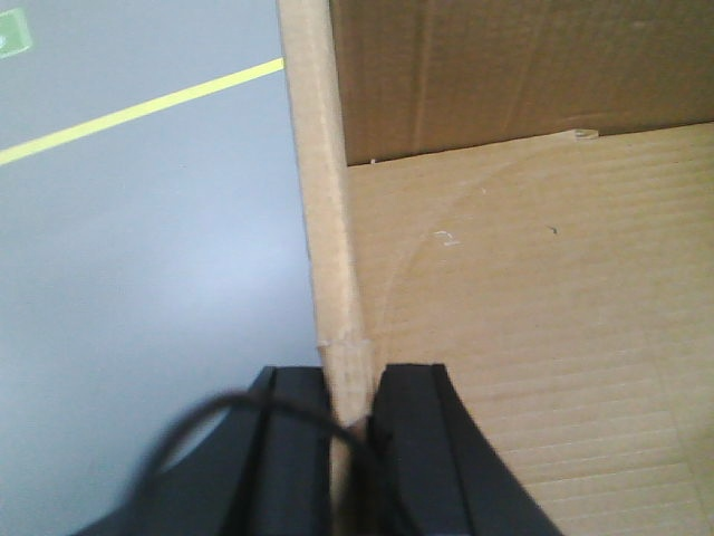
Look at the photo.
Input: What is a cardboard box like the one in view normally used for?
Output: It is normally used for storing, packing or shipping things.
Input: how much further back is the carton at (536, 314) compared to the point at (333, 163)
Output: 198 millimeters
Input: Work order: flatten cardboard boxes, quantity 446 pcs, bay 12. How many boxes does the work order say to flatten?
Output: The work order says to flatten 446 pcs.
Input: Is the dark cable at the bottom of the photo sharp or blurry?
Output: Blurry
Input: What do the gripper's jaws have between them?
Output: The edge of a cardboard box wall is between the jaws.
